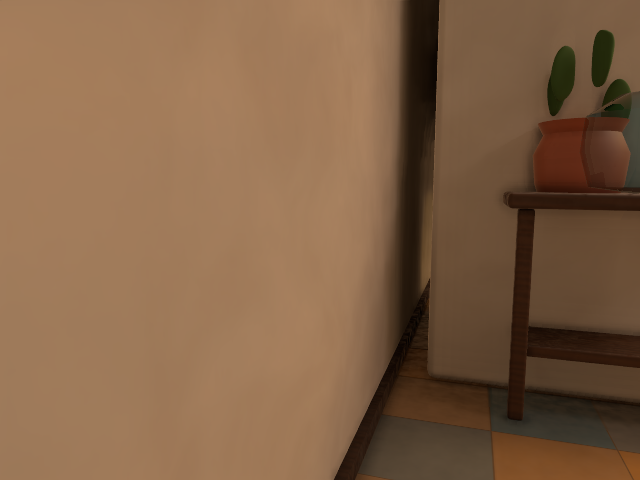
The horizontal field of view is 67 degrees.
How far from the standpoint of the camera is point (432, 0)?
3094 millimetres

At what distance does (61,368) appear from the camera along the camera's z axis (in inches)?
15.04

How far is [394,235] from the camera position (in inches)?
78.26

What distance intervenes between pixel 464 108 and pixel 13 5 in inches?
67.13

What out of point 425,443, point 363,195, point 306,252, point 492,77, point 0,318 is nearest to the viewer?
point 0,318

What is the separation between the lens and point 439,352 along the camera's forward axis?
195.2 centimetres

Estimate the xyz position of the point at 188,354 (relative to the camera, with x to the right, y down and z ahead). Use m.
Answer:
(-0.151, 0.132, 0.555)

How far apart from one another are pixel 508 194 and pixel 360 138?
580 mm

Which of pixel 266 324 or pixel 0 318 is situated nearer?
pixel 0 318

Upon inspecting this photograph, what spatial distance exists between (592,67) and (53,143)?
1.68 metres

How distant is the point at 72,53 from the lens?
379mm

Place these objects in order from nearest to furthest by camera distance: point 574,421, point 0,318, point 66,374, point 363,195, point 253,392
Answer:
1. point 0,318
2. point 66,374
3. point 253,392
4. point 363,195
5. point 574,421

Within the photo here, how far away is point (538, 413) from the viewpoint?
5.545 ft

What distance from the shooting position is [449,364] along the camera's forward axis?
194.5 centimetres

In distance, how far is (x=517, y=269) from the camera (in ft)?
5.18

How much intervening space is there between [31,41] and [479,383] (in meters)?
1.95

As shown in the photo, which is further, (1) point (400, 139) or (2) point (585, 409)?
(1) point (400, 139)

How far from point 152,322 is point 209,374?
5.69 inches

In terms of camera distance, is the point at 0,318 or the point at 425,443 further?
the point at 425,443

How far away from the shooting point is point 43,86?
1.166ft

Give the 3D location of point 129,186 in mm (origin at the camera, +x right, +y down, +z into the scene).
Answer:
(-177, -50, 449)

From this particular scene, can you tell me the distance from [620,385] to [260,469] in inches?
61.57

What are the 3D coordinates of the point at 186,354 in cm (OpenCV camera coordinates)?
(-15.3, 13.1, 55.1)
